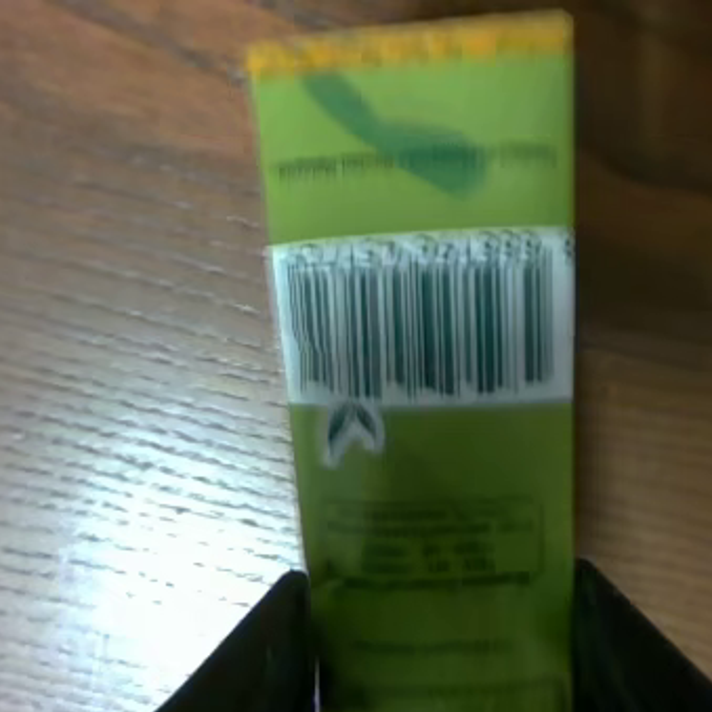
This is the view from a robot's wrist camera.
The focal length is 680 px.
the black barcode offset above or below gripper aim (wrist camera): Up by 4.4 centimeters
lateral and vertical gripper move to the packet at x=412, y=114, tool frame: Left by 0.1 centimeters / up by 6.6 centimeters
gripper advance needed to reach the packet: 1.1 centimeters
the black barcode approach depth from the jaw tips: 0.6 centimeters
